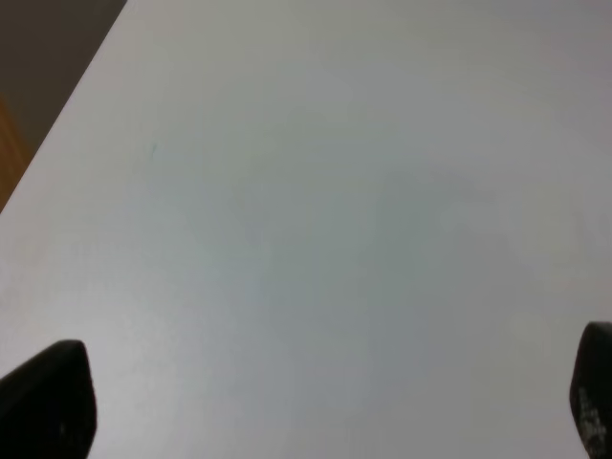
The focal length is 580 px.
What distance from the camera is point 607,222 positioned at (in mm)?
443

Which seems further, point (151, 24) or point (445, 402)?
point (151, 24)

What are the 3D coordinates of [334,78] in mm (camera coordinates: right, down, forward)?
(25, -128, 505)

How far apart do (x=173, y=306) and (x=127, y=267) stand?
44mm

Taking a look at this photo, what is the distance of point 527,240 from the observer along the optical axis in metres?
0.429

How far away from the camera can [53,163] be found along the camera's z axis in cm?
44.1

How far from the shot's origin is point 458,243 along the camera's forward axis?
424 mm

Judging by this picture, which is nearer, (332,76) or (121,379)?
(121,379)

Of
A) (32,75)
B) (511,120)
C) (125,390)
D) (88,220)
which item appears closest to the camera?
(125,390)

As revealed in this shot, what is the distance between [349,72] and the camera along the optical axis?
0.511 m

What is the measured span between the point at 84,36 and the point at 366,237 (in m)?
0.912

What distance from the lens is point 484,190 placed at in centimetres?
45.1

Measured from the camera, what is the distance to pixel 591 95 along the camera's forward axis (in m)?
0.514

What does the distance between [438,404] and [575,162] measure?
239mm

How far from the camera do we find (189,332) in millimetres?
375

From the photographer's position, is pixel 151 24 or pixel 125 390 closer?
pixel 125 390

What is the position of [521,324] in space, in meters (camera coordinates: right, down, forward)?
(0.145, 0.066, 0.393)

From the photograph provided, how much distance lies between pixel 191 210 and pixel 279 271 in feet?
0.265

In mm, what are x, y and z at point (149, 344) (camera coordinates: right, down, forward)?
(-98, 75, 370)

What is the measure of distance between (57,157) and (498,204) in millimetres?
337

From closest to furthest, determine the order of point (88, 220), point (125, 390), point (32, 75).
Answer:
1. point (125, 390)
2. point (88, 220)
3. point (32, 75)

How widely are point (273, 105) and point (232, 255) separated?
146mm

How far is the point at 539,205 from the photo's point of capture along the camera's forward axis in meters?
0.448
